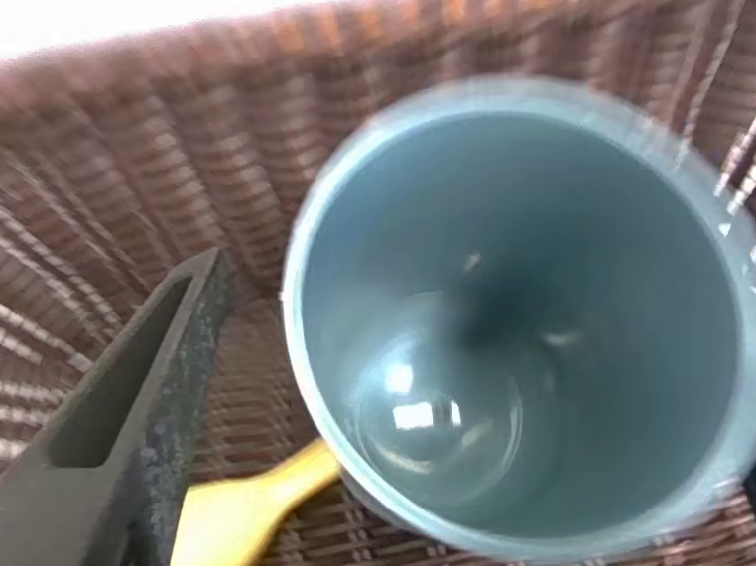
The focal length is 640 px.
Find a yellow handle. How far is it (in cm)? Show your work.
Pixel: (228, 526)
Opposite edges: (209, 482), (271, 540)
Size in pixels = √((271 − 209)² + (540 − 482)²) = 85 px
Physical size ≈ 2.6 cm
Depth = focal length × physical size / size in pixels = 640 × 2.6 / 85 = 19.6 cm
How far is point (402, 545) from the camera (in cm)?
19.3
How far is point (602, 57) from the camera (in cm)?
17.7
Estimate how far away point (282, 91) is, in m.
0.17
